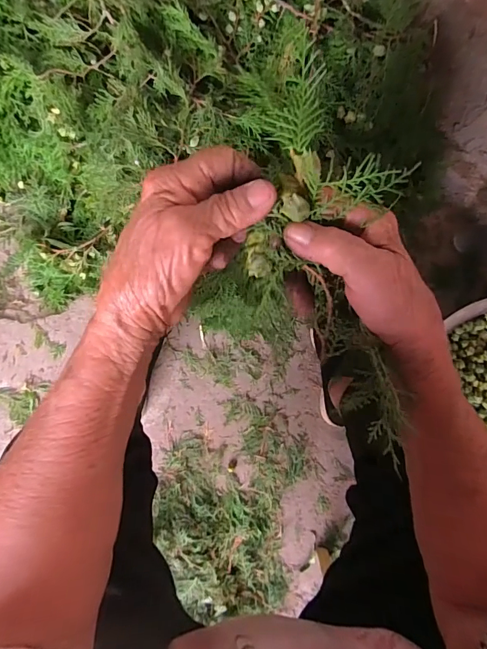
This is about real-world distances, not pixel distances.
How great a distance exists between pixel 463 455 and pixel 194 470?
0.570m

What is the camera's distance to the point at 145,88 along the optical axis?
550mm

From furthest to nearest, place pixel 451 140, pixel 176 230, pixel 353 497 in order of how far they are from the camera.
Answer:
pixel 451 140, pixel 353 497, pixel 176 230

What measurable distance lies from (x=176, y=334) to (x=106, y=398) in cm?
50.6

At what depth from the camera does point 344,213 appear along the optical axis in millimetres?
215

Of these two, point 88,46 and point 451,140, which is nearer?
point 88,46

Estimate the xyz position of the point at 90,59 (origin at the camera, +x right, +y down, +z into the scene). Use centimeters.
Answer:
(-22.3, -38.8, 54.6)

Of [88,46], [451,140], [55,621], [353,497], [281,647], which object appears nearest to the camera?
[55,621]

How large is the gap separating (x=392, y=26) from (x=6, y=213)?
0.708 m

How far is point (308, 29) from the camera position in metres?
0.551

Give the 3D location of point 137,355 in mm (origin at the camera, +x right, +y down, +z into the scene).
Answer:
(-59, 16, 224)

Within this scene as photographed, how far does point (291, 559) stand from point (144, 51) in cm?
88.0

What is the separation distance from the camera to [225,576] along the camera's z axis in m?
0.721

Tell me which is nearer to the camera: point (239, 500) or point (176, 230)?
point (176, 230)

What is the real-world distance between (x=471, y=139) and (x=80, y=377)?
76.5cm

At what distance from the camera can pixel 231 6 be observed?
0.585m

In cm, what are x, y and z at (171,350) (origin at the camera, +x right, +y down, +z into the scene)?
(-13.0, 4.5, 72.5)

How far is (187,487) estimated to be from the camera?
0.728 meters

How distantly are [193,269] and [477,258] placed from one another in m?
0.742

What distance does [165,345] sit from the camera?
0.722 metres

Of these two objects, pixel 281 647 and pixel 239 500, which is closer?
pixel 281 647

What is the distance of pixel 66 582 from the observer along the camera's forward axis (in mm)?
233

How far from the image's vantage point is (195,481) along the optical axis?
28.75 inches
